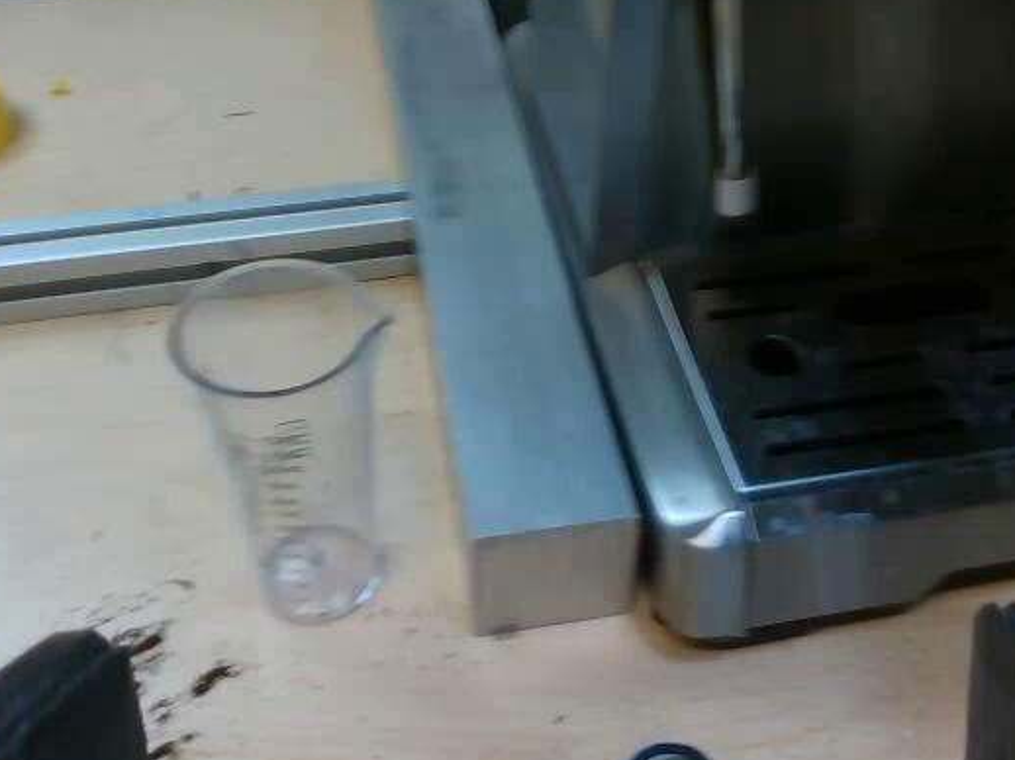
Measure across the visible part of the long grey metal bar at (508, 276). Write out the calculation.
Physical size: about 5.3 cm
Opposite edges: (424, 290), (567, 267)
Size in pixels = sqrt((567 - 424)^2 + (290 - 267)^2) = 145 px
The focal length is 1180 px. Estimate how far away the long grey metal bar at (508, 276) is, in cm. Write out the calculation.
Distance from the camera = focal length * physical size / size in pixels = 1180 * 5.3 / 145 = 43.1 cm
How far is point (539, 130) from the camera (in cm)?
48.7
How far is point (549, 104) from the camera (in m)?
0.471
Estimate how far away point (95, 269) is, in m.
0.481
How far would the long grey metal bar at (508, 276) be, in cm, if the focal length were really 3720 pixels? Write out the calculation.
Distance from the camera = focal length * physical size / size in pixels = 3720 * 5.3 / 145 = 136.0 cm
